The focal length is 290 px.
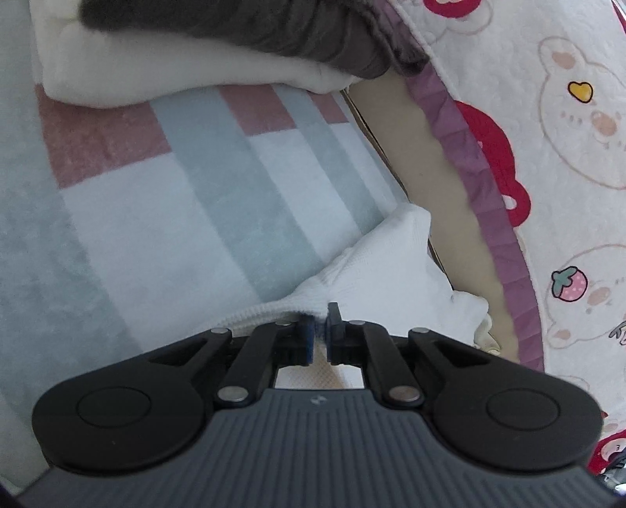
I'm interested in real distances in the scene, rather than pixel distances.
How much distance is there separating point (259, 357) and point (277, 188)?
0.147 meters

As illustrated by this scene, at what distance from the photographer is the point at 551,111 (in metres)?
0.262

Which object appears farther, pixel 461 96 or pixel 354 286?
pixel 461 96

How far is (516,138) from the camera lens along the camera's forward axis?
30.2 centimetres

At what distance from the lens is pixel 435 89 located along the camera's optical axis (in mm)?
320

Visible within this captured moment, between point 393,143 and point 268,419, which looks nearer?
point 268,419

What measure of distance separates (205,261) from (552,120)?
1.404 feet

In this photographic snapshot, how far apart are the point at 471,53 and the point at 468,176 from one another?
0.565 feet

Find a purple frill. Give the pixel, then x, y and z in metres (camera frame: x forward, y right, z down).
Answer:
(469, 156), at (0.341, 0.200, -0.124)

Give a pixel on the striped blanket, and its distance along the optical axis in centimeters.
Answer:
(137, 195), 12.6 centimeters

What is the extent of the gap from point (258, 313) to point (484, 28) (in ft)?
1.372

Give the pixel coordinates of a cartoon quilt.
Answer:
(567, 156)

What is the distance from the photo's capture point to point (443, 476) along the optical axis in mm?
37

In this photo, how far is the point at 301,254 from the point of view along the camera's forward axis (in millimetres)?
200

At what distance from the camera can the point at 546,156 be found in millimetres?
291

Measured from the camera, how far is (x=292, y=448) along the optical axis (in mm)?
47

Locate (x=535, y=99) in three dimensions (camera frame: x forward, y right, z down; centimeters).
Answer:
(26.7, 28.3, -19.6)

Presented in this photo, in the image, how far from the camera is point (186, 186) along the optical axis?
0.487ft

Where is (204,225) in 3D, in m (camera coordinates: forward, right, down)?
(0.150, -0.063, -0.013)

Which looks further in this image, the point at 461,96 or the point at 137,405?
the point at 461,96
